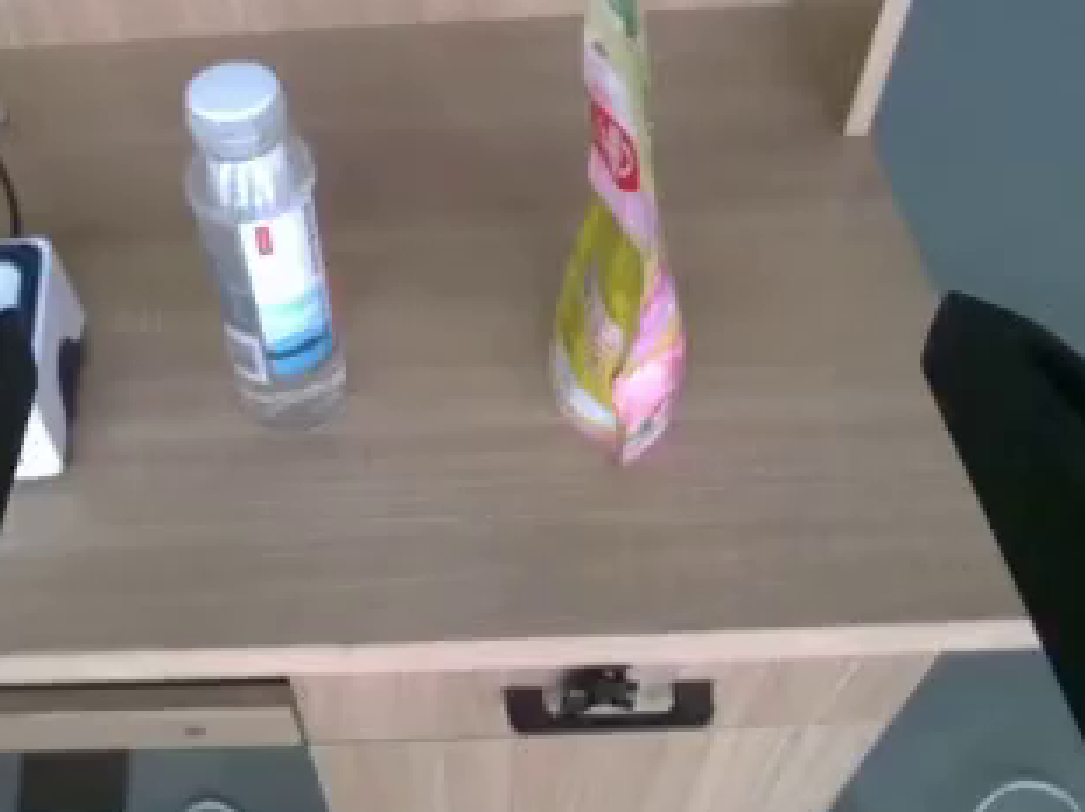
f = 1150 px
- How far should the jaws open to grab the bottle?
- 4.8 cm
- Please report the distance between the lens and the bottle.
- 46.6 cm
